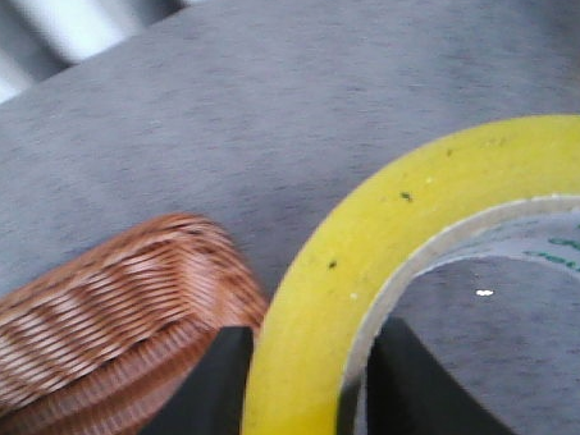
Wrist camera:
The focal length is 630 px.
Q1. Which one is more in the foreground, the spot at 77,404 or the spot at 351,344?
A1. Closer: the spot at 351,344

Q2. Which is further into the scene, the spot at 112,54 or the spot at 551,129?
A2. The spot at 112,54 is deeper.

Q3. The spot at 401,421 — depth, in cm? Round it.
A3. That's 8cm.

